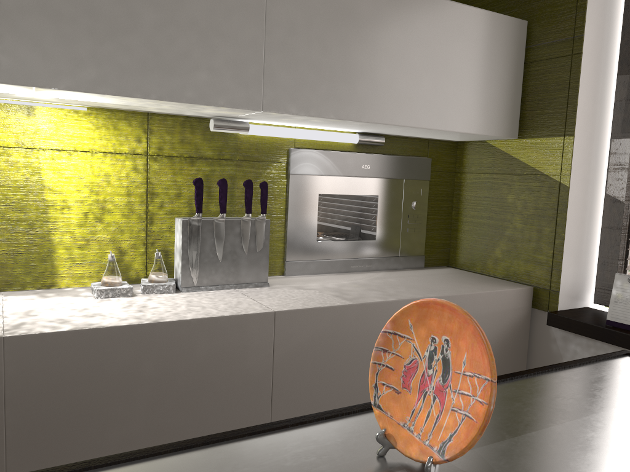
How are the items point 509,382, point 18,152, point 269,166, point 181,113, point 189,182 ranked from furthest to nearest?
point 269,166 > point 189,182 > point 181,113 > point 18,152 > point 509,382

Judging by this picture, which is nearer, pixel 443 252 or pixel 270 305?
pixel 270 305

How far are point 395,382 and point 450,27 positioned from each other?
1512 millimetres

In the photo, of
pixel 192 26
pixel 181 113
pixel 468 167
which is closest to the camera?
pixel 192 26

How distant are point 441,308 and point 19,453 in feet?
3.51

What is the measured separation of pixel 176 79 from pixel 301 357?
830mm

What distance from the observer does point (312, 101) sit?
1.61 metres

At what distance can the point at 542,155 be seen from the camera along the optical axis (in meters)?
1.99

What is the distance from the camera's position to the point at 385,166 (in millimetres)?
2168

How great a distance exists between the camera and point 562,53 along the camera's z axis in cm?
192

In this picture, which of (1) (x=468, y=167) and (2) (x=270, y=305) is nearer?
(2) (x=270, y=305)

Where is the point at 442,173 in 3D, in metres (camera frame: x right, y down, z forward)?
(0.55, -0.27, 2.34)

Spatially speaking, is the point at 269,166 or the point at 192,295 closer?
the point at 192,295

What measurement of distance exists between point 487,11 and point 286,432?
1.73m

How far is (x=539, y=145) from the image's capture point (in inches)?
78.8

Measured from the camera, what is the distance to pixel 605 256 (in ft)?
6.42

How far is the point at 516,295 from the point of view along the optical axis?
1974 millimetres

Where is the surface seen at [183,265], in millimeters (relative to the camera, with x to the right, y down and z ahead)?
(-402, 91, 1669)

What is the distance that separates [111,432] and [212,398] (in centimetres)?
26

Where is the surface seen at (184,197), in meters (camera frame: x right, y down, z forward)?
(-0.43, -0.13, 1.80)

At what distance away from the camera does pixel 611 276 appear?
6.36 feet

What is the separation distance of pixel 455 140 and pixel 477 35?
0.49 metres

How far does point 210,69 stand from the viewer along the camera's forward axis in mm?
1453
